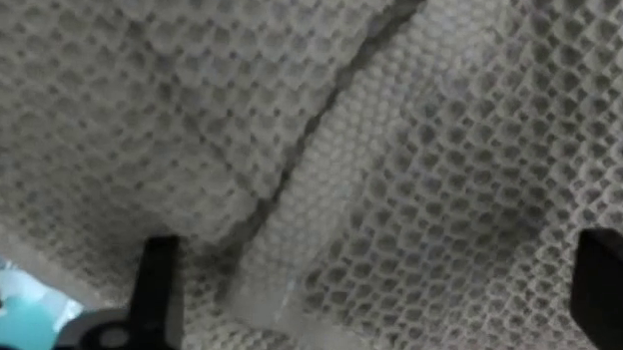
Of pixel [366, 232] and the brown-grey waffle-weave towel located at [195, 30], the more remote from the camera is pixel [366, 232].
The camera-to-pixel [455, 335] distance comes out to 0.179 m.
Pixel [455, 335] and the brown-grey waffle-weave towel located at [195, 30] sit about 0.098 m from each other.
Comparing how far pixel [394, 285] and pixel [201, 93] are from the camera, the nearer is pixel [201, 93].
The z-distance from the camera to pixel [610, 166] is 0.168 m.
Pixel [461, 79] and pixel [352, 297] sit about 0.054 m from each other.
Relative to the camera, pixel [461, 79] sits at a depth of 0.155 m.
